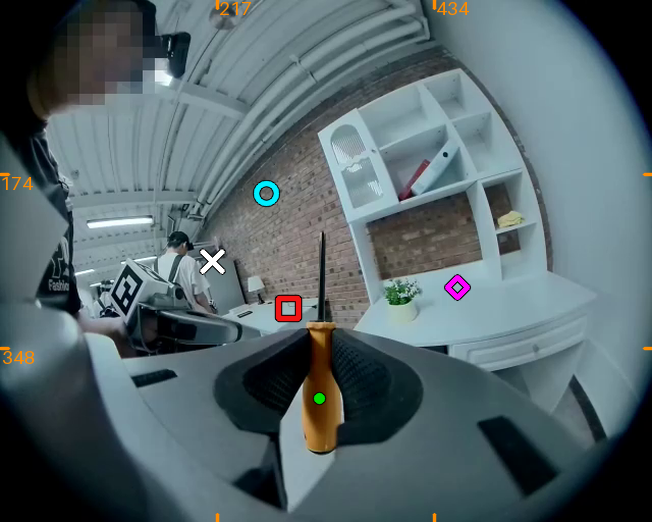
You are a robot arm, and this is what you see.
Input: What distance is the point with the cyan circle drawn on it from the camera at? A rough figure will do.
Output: 6 ft
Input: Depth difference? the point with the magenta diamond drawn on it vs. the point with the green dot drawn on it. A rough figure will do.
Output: 2 ft
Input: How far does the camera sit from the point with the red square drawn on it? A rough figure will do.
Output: 5 ft
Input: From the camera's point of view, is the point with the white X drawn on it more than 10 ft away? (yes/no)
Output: no
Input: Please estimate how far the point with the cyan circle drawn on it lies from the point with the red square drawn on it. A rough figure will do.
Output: 4 ft
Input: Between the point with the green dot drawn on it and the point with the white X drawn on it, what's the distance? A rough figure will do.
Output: 8 ft
